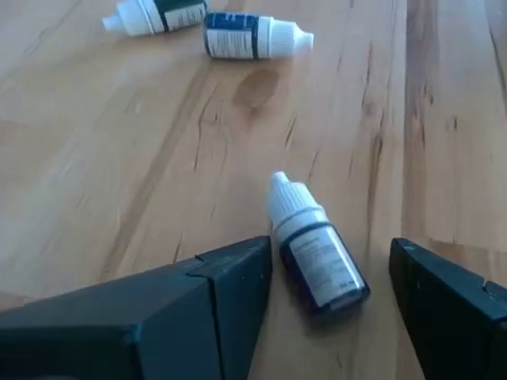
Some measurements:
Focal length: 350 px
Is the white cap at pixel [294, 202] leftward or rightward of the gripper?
With the gripper as reference, the white cap at pixel [294, 202] sits to the left.
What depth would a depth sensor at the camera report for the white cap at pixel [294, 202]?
In camera coordinates, the white cap at pixel [294, 202] has a depth of 10.5 centimetres.
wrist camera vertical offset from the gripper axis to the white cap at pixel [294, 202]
The gripper's vertical error to the white cap at pixel [294, 202], expressed in its own frame, is 1.6 centimetres up.
